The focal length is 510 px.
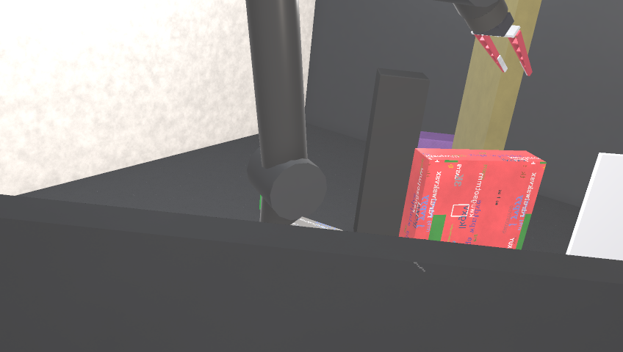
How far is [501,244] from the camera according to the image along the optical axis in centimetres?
79.5

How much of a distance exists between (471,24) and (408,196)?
36.5 centimetres

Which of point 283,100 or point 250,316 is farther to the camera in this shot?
point 283,100

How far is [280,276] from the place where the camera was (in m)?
0.20

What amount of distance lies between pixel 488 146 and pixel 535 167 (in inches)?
46.03

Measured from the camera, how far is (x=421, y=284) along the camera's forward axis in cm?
20.4

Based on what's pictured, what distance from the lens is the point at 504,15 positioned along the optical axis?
2.958 ft

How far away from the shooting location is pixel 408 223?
77.4 centimetres

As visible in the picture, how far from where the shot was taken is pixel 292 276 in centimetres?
20.5

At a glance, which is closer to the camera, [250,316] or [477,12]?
[250,316]

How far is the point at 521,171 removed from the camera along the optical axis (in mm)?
750

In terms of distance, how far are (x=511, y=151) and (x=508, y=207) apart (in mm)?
87

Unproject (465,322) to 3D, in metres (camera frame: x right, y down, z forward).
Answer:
(0.063, 0.060, 0.210)

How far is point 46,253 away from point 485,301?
178 millimetres

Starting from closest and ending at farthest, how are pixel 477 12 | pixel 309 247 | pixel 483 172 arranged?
pixel 309 247, pixel 483 172, pixel 477 12

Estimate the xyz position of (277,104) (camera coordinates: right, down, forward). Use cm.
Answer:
(-5.3, -11.1, 78.8)

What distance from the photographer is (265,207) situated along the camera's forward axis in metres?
0.88

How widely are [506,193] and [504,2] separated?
0.36 m

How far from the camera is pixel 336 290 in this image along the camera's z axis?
206mm

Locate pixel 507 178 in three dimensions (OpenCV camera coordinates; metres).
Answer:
(0.287, 0.004, 0.749)

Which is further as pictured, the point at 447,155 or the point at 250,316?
the point at 447,155

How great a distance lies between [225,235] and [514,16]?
69.06 inches

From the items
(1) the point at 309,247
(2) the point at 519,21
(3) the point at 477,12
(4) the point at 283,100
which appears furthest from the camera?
(2) the point at 519,21
